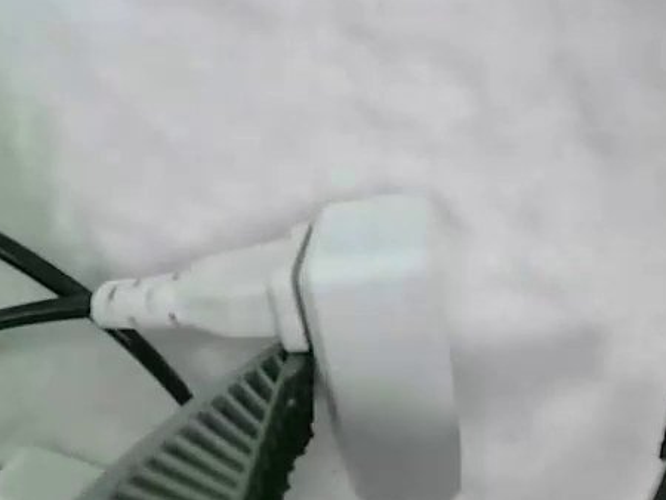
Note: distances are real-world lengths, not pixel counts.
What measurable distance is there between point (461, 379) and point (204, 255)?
0.059m

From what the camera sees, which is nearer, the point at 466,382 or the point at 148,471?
the point at 148,471

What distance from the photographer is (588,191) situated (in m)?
0.123

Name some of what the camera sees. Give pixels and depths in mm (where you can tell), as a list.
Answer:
- white counter [546, 56]: 115 mm
- curled-cable connector [378, 336]

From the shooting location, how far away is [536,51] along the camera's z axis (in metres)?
0.114

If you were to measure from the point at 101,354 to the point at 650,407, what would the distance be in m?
0.118

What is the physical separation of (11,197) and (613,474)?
0.140m

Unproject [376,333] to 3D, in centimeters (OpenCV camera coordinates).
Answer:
(0.7, 1.4, 10.9)

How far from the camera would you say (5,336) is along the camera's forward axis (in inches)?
5.76

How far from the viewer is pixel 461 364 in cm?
14.0

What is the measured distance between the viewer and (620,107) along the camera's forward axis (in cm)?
11.7

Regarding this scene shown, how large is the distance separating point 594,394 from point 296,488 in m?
0.070

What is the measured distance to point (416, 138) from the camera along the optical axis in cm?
12.2

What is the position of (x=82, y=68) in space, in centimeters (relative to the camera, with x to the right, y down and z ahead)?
(-4.5, -3.3, 12.2)

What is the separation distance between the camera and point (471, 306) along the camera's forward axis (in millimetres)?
134

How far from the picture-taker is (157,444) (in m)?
0.097
